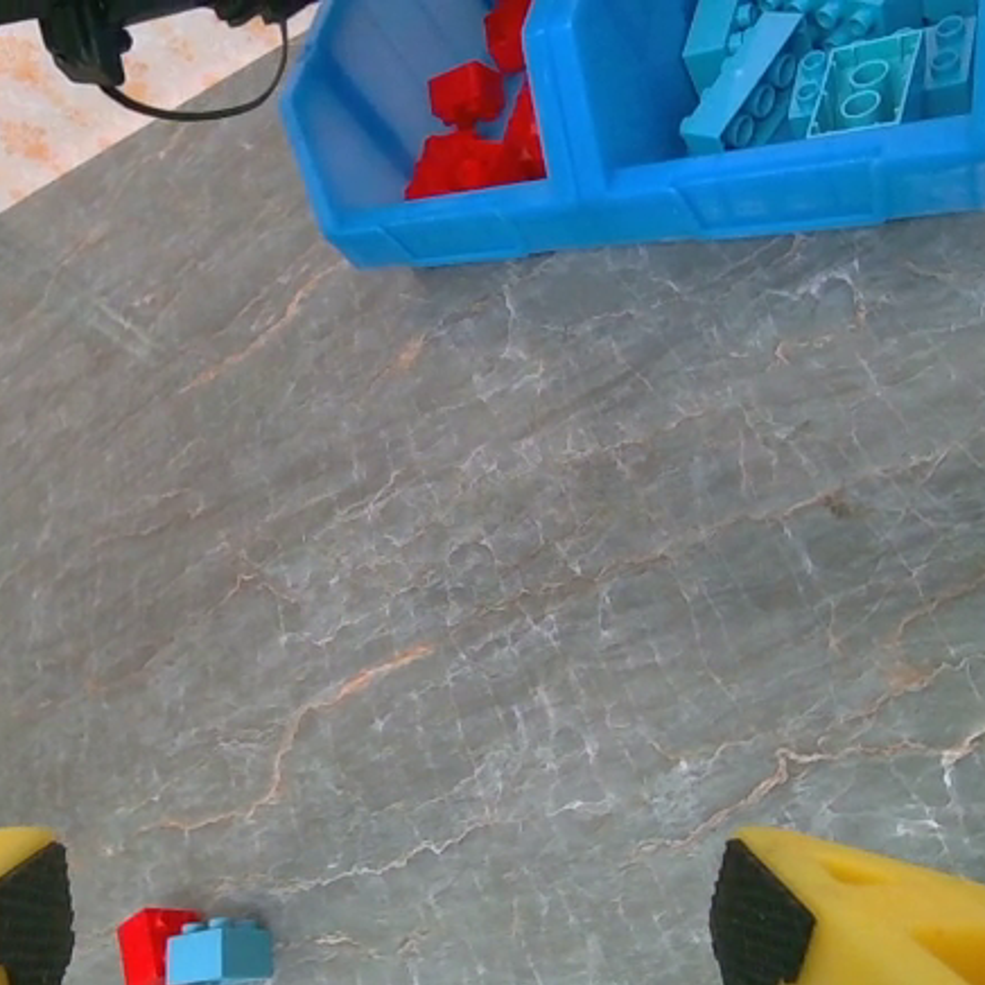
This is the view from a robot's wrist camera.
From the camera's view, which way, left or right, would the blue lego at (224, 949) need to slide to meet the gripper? Right
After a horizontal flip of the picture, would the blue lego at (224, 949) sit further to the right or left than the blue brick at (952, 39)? Right
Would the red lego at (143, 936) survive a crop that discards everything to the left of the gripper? No
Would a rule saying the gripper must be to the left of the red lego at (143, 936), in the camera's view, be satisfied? No
